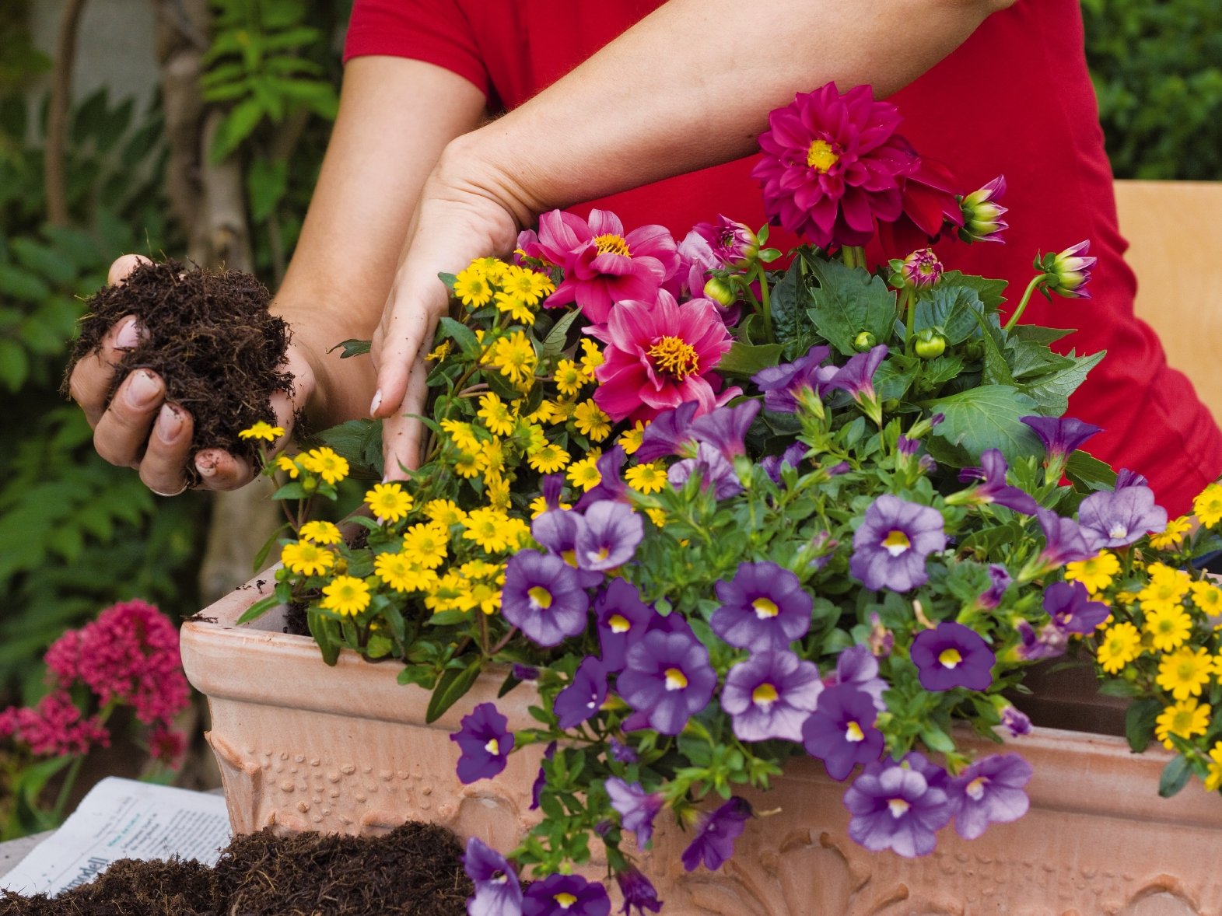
Check which of the purple flower with yellow center near x=896, y=809 and the clump of compost near x=199, y=346 is farther from the camera.
Answer:
the clump of compost
Can you tell how far the pink dahlia flower near x=834, y=165 is from the camera, in centimeters?
Answer:
91.0cm
I'd like to know the width of the dark purple petunia near x=667, y=680. Give it in centimeters.
Answer:
4.7cm
For this image, determine the depth of the purple petunia flower near x=772, y=695. Give it in centimeters.
Answer:
77.9cm
